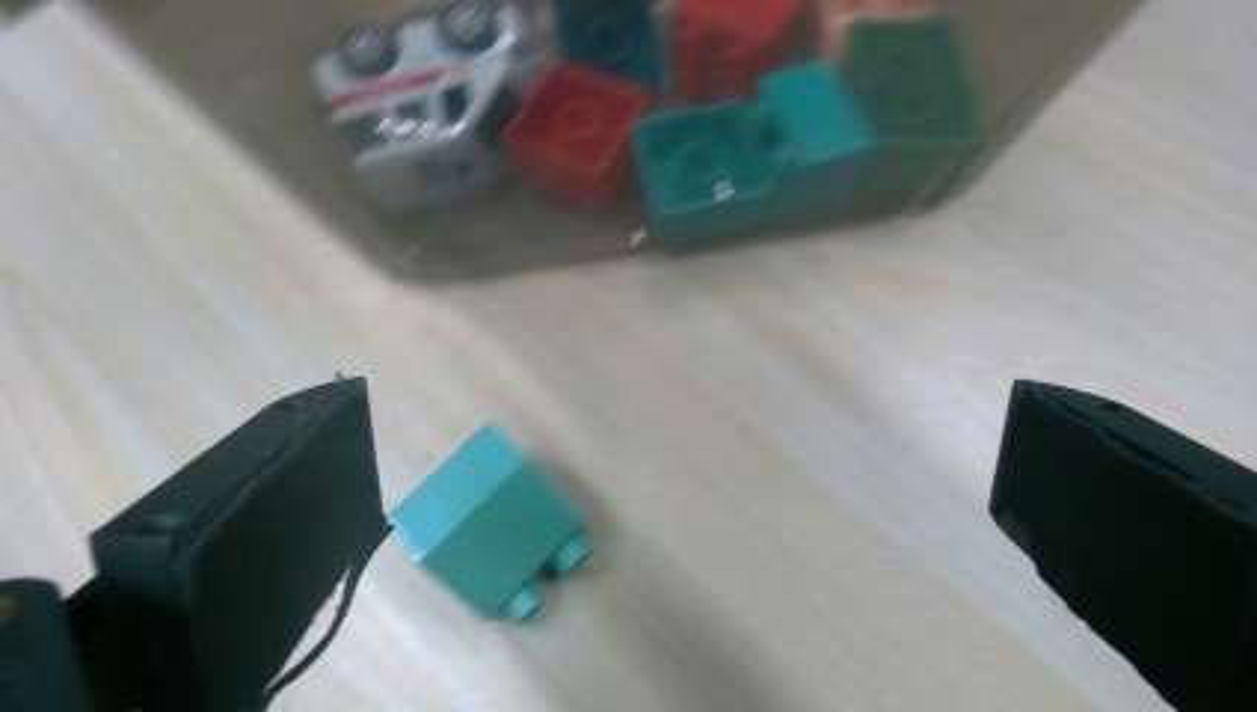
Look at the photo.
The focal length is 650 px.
width (the green block at pixel <487, 523>) (cm) ... 3.5
farther item, the green block at pixel <487, 523> vs the white toy car at pixel <425, 81> ... white toy car
